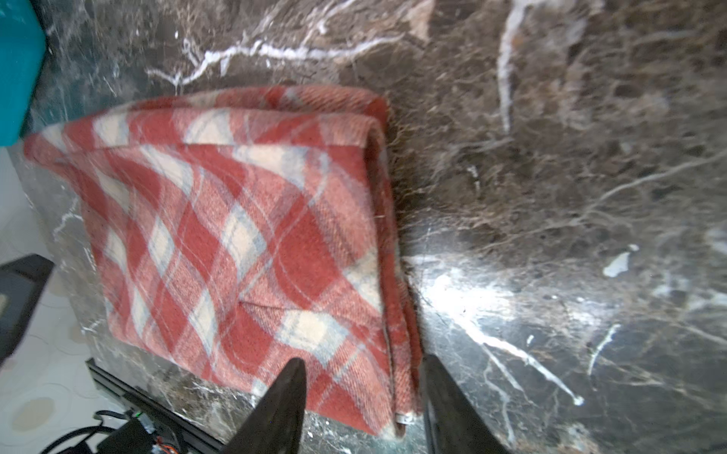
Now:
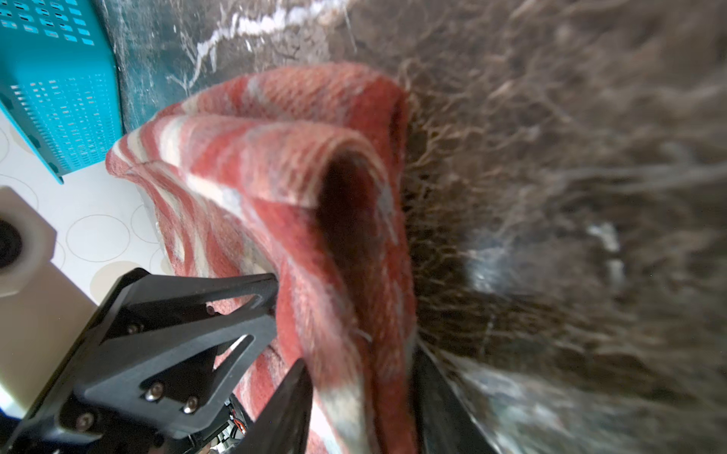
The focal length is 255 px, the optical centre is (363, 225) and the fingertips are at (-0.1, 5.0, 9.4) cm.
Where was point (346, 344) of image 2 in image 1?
[371, 222]
